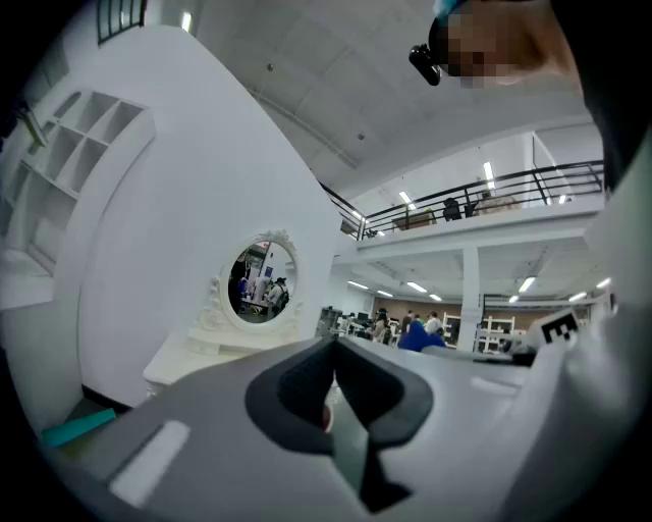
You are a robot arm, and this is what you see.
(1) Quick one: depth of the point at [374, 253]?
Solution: 3.5m
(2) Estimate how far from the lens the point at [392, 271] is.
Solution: 4.5m
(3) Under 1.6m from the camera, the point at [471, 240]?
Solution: no
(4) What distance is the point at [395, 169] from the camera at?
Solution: 3.8m
